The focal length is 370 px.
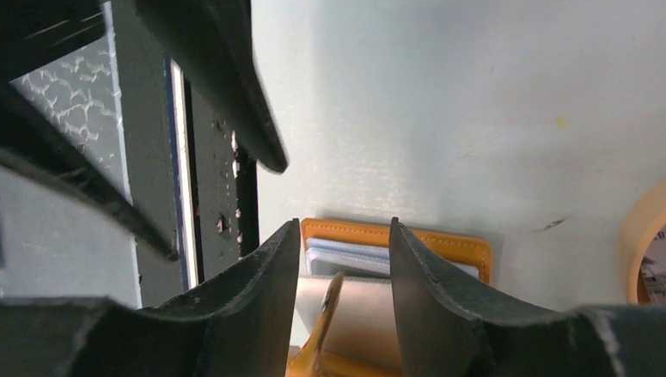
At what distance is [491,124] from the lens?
16.1cm

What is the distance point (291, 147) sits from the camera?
22.1 cm

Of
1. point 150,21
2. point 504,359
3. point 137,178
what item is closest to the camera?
point 504,359

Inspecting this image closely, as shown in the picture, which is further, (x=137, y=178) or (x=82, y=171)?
(x=137, y=178)

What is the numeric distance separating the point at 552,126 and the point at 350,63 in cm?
10.1

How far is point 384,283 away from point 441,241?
0.121 feet

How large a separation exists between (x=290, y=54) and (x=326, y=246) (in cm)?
11.0

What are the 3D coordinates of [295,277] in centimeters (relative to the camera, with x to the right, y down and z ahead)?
(-1.4, 3.3, 13.8)

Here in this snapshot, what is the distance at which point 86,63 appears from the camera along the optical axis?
1.014ft

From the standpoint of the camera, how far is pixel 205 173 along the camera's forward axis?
0.260 meters

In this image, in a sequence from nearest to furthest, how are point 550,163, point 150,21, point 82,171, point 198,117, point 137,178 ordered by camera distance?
point 82,171 < point 150,21 < point 550,163 < point 198,117 < point 137,178

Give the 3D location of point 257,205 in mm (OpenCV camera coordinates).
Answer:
(-50, 11, 246)

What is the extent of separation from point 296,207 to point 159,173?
12.5cm

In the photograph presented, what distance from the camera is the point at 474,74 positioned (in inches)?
6.35

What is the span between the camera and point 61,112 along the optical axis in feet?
1.122

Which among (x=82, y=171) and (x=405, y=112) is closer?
(x=82, y=171)

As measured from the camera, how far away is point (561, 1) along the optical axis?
14.0 cm

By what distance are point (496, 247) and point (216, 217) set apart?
18.3cm

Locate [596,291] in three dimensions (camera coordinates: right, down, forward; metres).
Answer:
(0.111, 0.043, 0.151)

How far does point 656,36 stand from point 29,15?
0.205 metres

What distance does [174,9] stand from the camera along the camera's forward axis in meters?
0.111

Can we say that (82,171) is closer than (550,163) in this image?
Yes

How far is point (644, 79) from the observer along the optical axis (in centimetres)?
13.1
